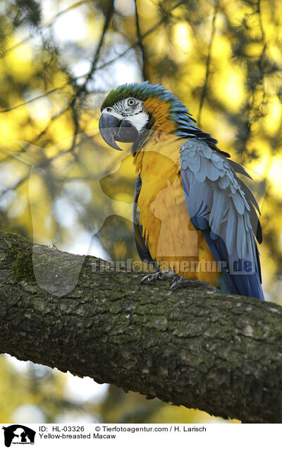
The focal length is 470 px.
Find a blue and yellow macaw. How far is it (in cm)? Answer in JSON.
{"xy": [184, 193], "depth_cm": 76.1}
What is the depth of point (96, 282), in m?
0.657
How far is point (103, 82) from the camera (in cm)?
91.7
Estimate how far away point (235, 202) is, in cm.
76.0
